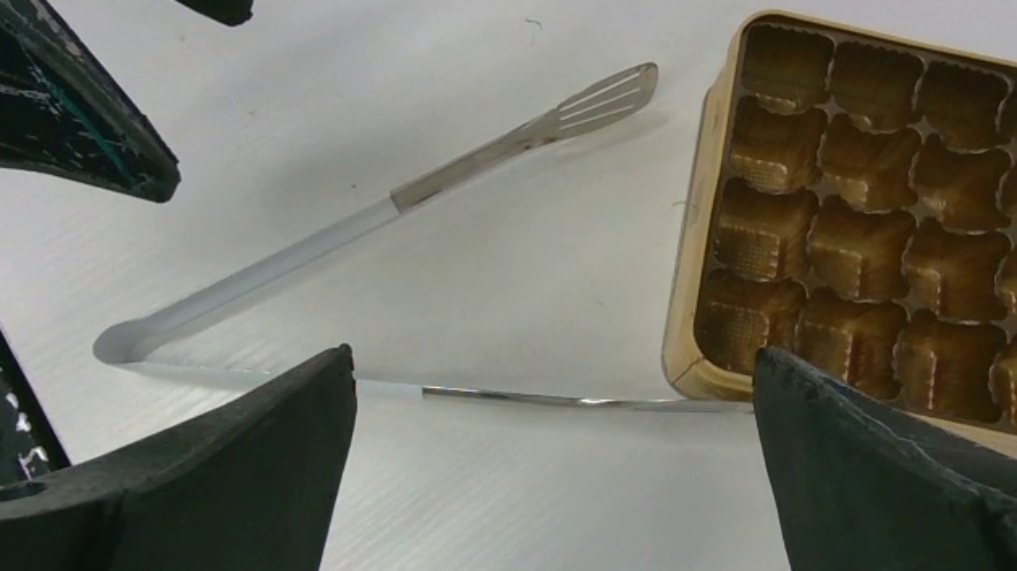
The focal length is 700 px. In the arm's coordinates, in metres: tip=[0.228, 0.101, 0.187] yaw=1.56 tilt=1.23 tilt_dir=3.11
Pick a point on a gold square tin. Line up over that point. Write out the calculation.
Gold square tin: at (912, 224)
Going straight down, the gripper lands at: (533, 450)
Gap right in the image ≈ 0.164 m
Gap up in the image ≈ 0.091 m
Image right, in the arm's axes = (cos(yaw), sin(yaw)) = (cos(1.56), sin(1.56)) = (0.011, 1.000)
Image up, in the arm's axes = (-sin(yaw), cos(yaw)) = (-1.000, 0.011)
Move = gap right * image right + gap up * image up = 0.164 * (0.011, 1.000) + 0.091 * (-1.000, 0.011) = (-0.089, 0.165) m
New position = tip + move = (0.228, 0.101) + (-0.089, 0.165) = (0.139, 0.266) m
Length of the move = sqrt((-0.089)^2 + 0.165^2) = 0.187 m
Already lined up (within 0.02 m)? 0.187 >= 0.02, so no
